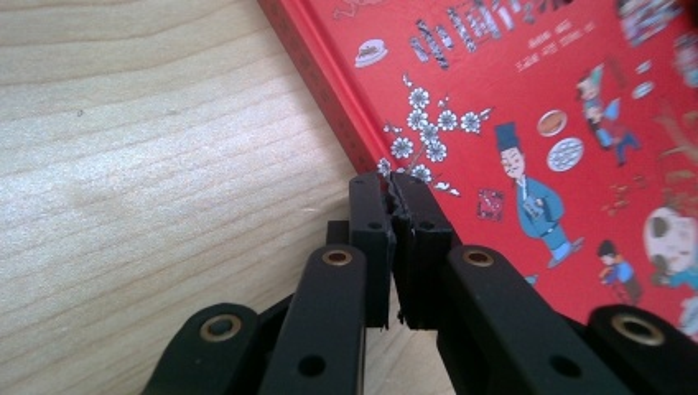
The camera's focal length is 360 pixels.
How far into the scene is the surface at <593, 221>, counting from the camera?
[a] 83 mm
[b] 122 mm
[b] 122 mm
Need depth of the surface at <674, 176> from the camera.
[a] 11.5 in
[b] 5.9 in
[b] 5.9 in
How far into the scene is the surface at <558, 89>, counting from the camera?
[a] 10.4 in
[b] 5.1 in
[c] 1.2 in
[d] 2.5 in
[b] 5.1 in
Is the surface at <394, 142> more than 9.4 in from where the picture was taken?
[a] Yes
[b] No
[b] No
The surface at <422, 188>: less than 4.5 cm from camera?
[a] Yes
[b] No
[b] No
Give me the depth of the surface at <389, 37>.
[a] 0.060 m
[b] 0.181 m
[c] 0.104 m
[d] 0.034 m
[c] 0.104 m
